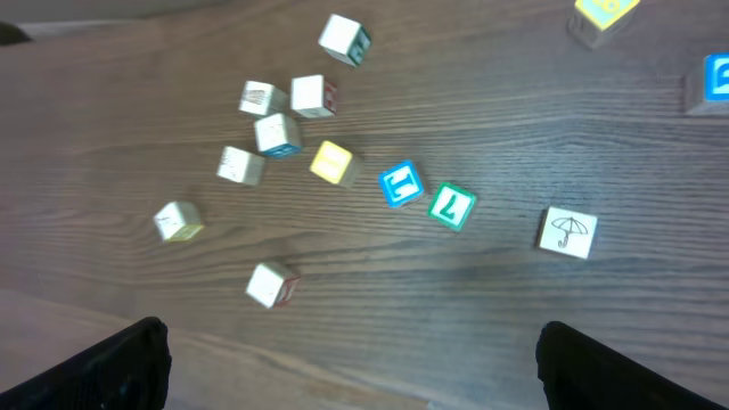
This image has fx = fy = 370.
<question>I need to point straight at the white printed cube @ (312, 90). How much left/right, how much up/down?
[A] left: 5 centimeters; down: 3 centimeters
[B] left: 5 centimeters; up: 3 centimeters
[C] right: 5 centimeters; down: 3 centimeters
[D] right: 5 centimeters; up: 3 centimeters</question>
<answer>B</answer>
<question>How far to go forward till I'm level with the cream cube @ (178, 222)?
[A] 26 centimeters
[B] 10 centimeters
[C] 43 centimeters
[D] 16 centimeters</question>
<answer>A</answer>
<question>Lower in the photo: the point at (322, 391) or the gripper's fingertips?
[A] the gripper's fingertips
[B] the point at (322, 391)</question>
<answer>B</answer>
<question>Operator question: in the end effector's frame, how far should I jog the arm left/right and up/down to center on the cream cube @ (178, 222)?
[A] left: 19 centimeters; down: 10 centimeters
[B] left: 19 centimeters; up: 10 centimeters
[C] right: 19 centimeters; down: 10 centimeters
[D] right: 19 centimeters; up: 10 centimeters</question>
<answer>A</answer>
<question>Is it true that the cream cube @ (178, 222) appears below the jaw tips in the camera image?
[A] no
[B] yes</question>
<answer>A</answer>
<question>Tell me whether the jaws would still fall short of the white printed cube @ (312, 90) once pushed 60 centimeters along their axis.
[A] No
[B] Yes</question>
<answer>A</answer>
